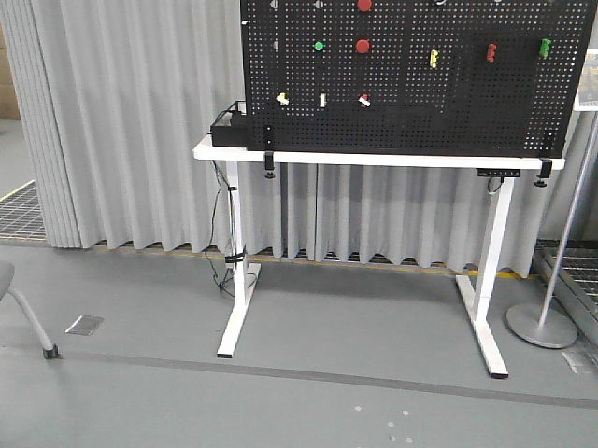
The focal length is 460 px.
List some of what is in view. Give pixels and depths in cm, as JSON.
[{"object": "grey chair with caster", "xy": [50, 350], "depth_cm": 180.9}, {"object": "grey pleated curtain", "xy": [123, 93], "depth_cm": 225.1}, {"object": "black perforated pegboard panel", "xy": [413, 77], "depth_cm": 138.4}, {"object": "black power cable", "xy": [220, 182], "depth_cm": 228.4}]
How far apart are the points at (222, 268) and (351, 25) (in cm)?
151.7
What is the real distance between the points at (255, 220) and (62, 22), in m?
1.299
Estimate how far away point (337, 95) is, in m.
1.405
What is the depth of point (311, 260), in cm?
246.2
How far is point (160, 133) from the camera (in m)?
2.309
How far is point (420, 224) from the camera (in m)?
2.300
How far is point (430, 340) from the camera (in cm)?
196.2
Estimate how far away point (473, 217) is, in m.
2.330
